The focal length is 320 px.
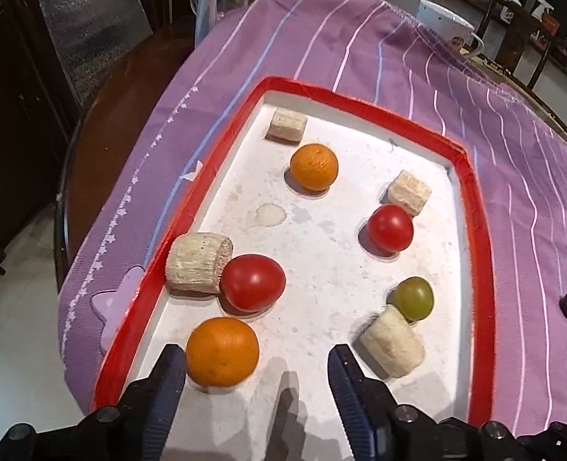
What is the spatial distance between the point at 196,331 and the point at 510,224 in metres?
0.300

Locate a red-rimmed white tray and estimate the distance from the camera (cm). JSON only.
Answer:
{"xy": [479, 229], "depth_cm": 21.8}

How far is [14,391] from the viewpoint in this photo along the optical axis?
2.091 feet

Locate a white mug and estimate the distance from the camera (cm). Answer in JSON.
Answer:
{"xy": [446, 24], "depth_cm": 38.6}

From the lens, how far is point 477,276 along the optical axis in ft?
0.662

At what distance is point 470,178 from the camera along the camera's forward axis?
0.250 metres

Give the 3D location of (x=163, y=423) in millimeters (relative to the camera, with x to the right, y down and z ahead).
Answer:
(-35, 57, 78)

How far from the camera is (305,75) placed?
0.308m

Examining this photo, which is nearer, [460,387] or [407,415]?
[407,415]

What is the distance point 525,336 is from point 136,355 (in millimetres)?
287

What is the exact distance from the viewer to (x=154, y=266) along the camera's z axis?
0.151m

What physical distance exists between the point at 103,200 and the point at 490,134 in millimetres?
469

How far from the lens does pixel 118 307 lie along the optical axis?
18.0 cm

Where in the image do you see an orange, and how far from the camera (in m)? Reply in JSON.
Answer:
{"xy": [222, 352], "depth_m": 0.134}

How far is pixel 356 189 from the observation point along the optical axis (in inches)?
9.52

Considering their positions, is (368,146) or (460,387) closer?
(460,387)

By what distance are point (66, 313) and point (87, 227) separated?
2.91 inches

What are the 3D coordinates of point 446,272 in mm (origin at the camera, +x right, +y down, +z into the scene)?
(123, 28, 217)

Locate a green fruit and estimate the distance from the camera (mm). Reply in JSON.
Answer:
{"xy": [413, 298], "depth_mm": 176}

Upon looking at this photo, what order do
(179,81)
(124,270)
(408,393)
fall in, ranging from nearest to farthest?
(408,393)
(124,270)
(179,81)

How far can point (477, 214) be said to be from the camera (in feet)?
0.746
